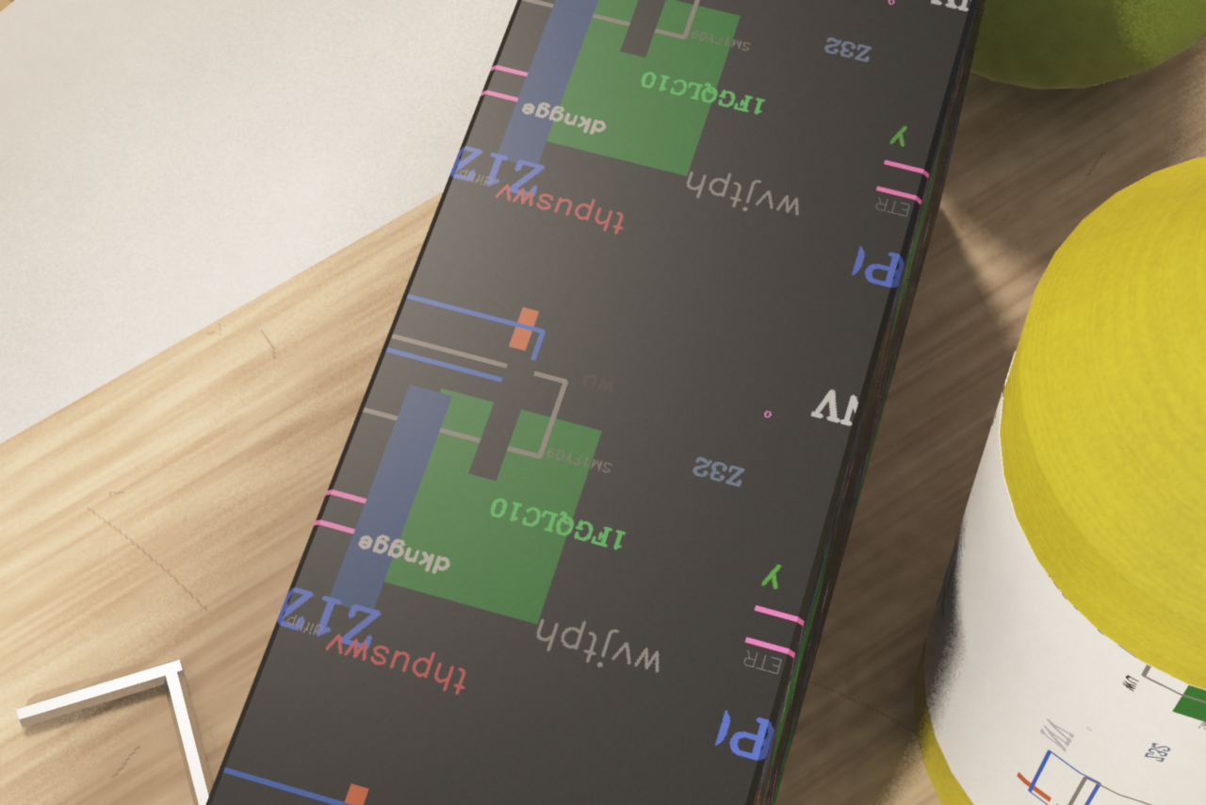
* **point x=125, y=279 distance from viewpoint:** 410 mm
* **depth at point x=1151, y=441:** 253 mm
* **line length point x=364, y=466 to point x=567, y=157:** 51 mm
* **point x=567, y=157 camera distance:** 305 mm
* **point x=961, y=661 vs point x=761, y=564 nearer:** Point x=761, y=564
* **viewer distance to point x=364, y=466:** 285 mm
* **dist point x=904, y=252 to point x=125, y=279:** 166 mm
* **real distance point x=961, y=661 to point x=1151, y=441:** 80 mm
